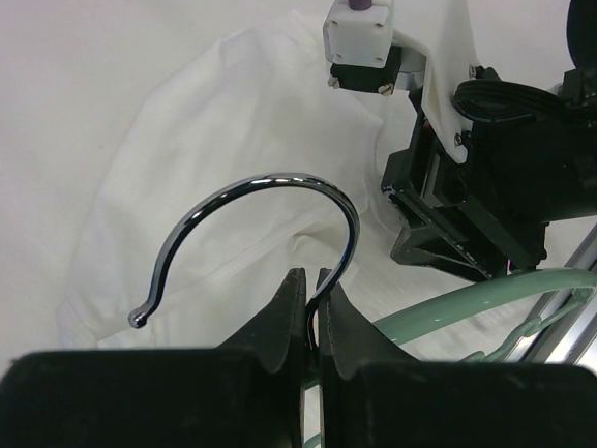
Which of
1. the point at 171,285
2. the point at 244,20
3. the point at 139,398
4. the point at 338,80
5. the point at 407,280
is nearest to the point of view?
the point at 139,398

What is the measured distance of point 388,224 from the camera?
0.283 metres

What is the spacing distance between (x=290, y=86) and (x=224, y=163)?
0.070 meters

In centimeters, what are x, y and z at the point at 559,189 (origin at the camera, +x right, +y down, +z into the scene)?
(10.6, -1.4, 15.9)

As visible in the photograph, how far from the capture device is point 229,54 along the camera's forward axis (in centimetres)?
30.8

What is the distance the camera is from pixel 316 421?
0.272m

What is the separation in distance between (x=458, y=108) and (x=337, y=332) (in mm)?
116

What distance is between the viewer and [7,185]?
286mm

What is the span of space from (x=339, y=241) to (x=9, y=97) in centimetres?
26.0

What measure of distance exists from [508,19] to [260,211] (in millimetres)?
265

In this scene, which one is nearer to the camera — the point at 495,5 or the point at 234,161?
the point at 234,161

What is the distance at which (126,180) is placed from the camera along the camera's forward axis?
0.938 feet

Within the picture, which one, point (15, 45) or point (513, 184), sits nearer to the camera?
point (513, 184)

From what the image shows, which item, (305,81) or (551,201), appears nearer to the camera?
(551,201)

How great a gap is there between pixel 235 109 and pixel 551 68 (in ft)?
0.852

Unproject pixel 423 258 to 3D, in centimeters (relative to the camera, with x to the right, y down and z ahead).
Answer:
(7.8, 2.1, 24.8)

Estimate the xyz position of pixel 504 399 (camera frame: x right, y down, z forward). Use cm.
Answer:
(1.6, 1.4, 3.1)

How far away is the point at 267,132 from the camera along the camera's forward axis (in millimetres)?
275

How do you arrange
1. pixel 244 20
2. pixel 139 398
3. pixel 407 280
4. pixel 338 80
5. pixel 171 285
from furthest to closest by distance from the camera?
1. pixel 244 20
2. pixel 407 280
3. pixel 171 285
4. pixel 338 80
5. pixel 139 398

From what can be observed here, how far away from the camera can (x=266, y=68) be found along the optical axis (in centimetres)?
28.6

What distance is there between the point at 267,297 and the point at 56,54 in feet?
0.787

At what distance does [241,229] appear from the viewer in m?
0.266

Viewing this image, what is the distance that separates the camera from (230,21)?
12.40 inches
